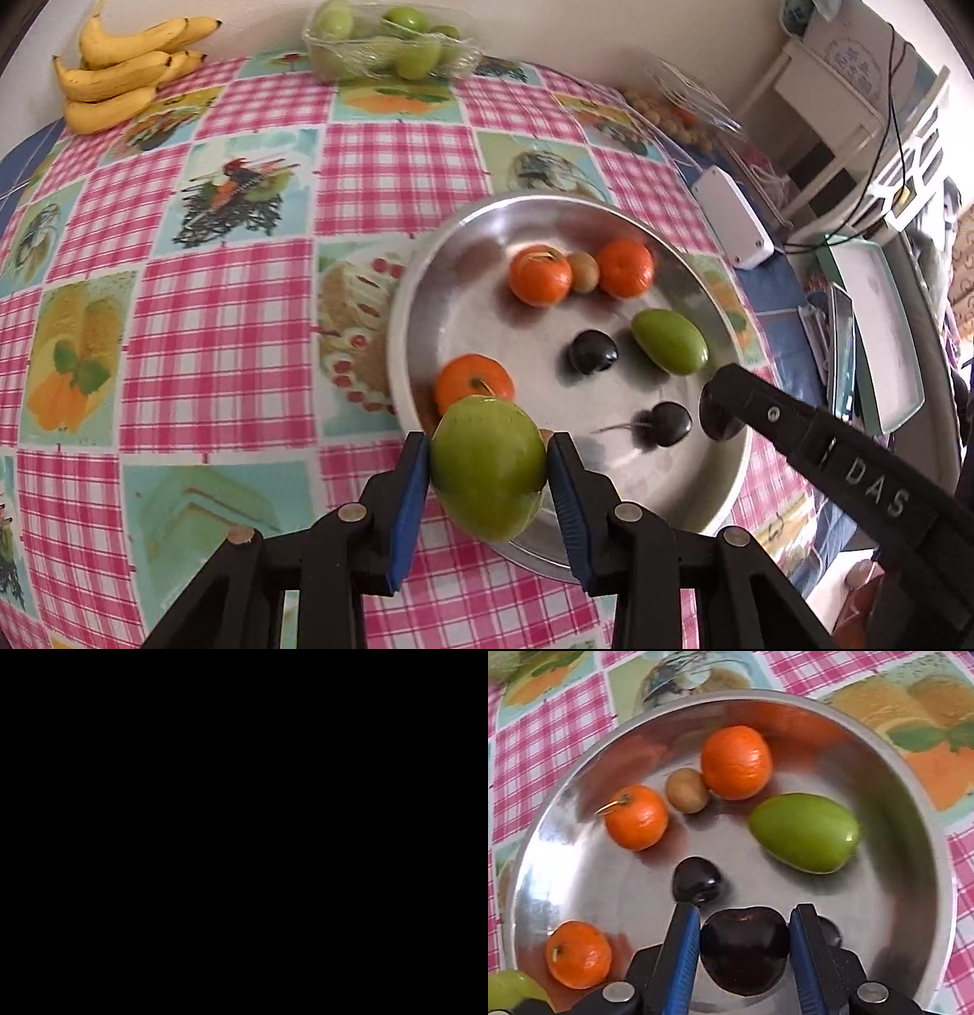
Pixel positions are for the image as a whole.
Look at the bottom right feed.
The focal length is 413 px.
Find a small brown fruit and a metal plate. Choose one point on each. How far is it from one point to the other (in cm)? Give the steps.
Small brown fruit: pixel (688, 790), depth ≈ 22.5 cm
Metal plate: pixel (907, 797), depth ≈ 17.8 cm
Offset in the image plane ≈ 10.5 cm
Depth offset = 22.5 - 17.8 = 4.7 cm
Straight-line distance = √(offset in the image plane² + depth offset²) = √(10.5² + 4.7²) = 11.5 cm
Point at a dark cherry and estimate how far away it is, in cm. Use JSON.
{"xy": [746, 951], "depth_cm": 11.8}
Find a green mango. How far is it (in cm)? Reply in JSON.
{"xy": [805, 831], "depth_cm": 18.5}
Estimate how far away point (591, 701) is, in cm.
31.8
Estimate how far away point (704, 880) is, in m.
0.20
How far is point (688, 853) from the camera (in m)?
0.23
